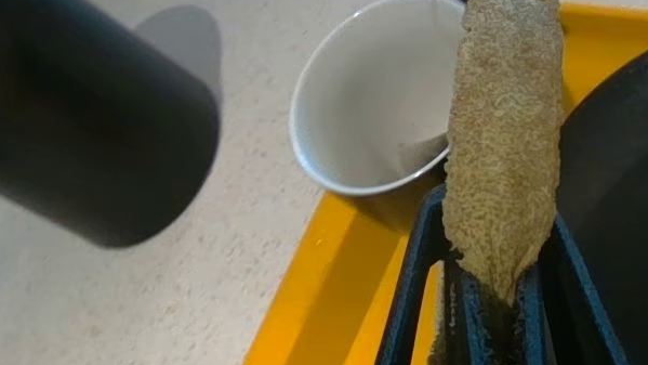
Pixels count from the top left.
1. Checking: how far is pixel (x=304, y=132) from pixel (x=446, y=3)? Give it in m. A rough figure will do.
0.08 m
2. Which is further into the scene, pixel (x=143, y=56) or pixel (x=304, y=132)?
Pixel (x=143, y=56)
3. So how far away from us is pixel (x=446, y=3) in this picture? Give it in m. A rough figure will do.
0.27 m
4. How much distance lies between pixel (x=41, y=54) and pixel (x=87, y=271), point to point? Give it in m. A rough figure will do.
0.16 m
5. How much distance separates the camera from pixel (x=41, y=54)? Give it in m. A rough figure will do.
0.38 m
6. In this picture, how far from the camera is pixel (x=368, y=176)? Give it in m. A rough figure will do.
0.30 m
